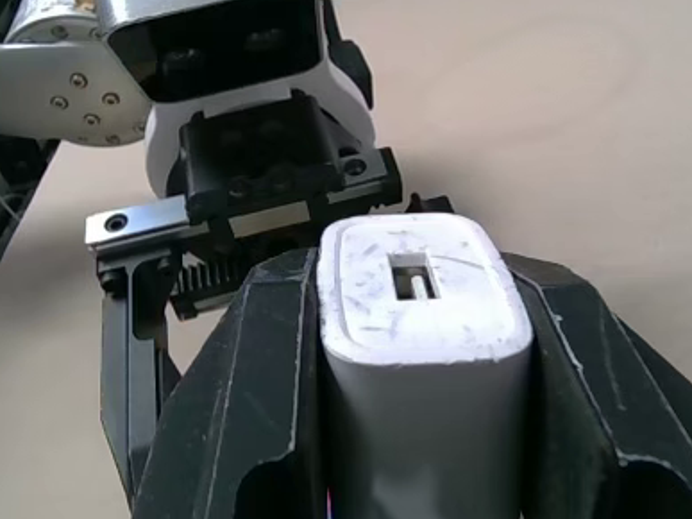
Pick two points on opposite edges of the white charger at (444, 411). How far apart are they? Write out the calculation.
Physical size ≈ 2.0 cm
Edge pixels: (329, 411), (524, 411)
Apparent size = 524 - 329 = 195 px
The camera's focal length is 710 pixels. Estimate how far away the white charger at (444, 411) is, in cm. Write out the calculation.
Depth = focal length · physical size / apparent size = 710 · 2.0 / 195 = 7.3 cm
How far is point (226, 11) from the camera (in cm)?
12.9
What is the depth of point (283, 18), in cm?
13.7
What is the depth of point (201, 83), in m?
0.157
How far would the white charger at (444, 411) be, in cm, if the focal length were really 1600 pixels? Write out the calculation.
Depth = focal length · physical size / apparent size = 1600 · 2.0 / 195 = 16.4 cm
